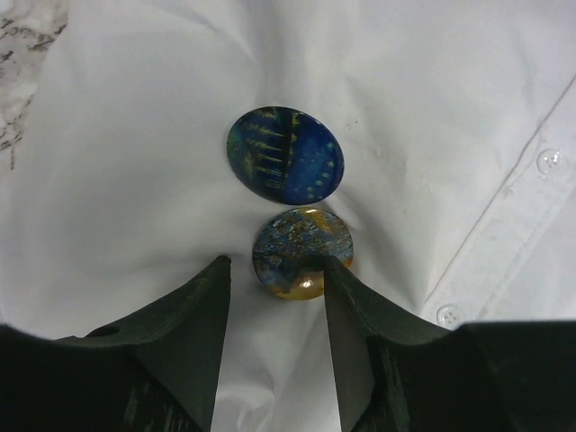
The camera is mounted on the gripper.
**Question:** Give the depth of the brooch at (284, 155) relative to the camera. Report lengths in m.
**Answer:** 0.133

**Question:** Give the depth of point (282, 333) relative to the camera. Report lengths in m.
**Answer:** 0.171

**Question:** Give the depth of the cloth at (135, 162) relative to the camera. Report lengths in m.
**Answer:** 0.132

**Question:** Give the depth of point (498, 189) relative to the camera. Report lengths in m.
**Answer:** 0.164

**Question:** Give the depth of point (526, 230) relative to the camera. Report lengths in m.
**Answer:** 0.174

